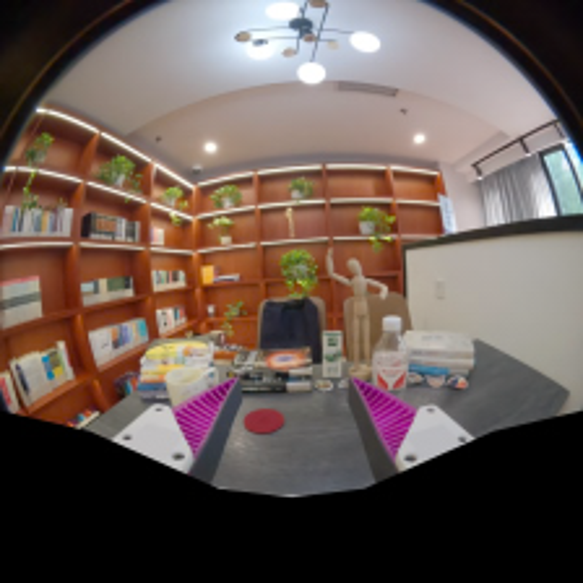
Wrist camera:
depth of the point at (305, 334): 1.2 meters.
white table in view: No.
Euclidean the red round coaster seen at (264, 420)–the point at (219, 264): 2.5 meters.
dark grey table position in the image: (313, 448)
